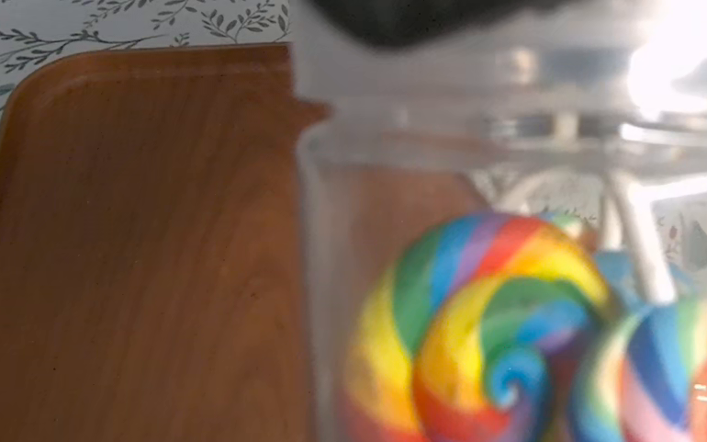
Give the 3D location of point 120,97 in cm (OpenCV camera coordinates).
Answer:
(-11.6, -6.5, 38.3)

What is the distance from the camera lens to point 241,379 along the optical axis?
0.294m

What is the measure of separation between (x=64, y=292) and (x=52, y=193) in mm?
53

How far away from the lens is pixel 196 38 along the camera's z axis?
41.4cm

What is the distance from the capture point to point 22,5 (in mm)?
430

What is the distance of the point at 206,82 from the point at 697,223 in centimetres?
36.0

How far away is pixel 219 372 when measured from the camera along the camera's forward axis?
296 millimetres

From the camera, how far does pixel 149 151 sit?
14.25 inches

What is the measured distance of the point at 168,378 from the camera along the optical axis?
296 millimetres

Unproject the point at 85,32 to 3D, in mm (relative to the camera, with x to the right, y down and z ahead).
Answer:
(-146, -106, 417)

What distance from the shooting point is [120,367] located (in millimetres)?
301

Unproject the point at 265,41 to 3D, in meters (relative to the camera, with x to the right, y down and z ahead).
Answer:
(-0.049, -0.106, 0.412)

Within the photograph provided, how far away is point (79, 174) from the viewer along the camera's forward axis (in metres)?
0.356

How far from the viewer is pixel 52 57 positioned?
406mm
